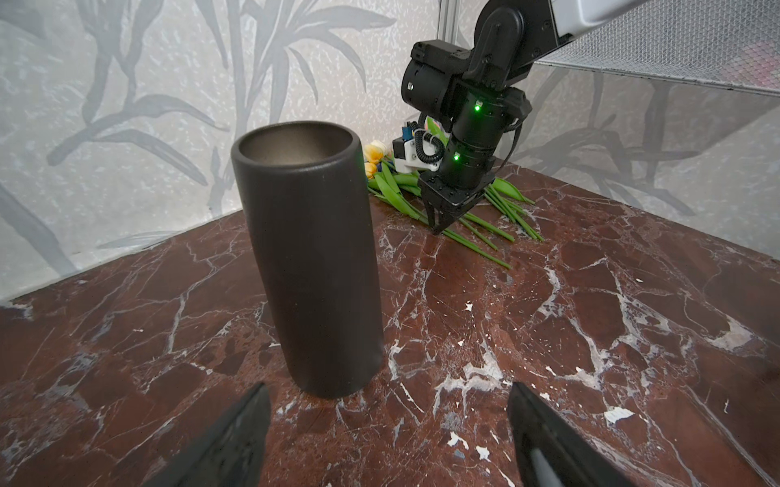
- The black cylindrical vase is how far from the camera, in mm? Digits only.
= 167
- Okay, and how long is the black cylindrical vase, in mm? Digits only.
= 217
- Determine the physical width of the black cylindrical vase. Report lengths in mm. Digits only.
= 77
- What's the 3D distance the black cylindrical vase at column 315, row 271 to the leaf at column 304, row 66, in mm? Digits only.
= 480
